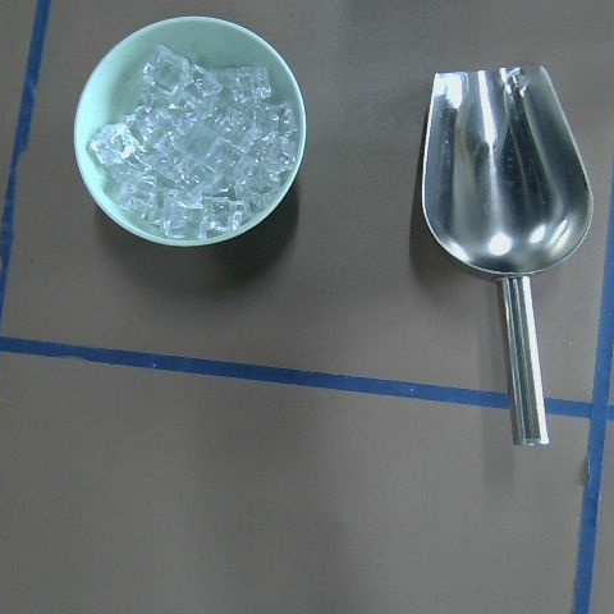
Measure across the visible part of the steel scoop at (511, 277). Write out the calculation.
Real span ≈ 23.6 cm
Endpoints: (495, 69), (525, 444)
Span in the image = √((525 − 495)² + (444 − 69)²) = 376 px
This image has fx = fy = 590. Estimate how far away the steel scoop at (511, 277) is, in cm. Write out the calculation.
Distance = focal length × real span ÷ span in the image = 590 × 23.6 ÷ 376 = 37.0 cm
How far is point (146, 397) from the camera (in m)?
0.391
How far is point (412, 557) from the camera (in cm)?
37.7
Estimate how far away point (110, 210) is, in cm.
34.3
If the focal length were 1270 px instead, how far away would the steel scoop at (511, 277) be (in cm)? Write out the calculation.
Distance = focal length × real span ÷ span in the image = 1270 × 23.6 ÷ 376 = 79.7 cm
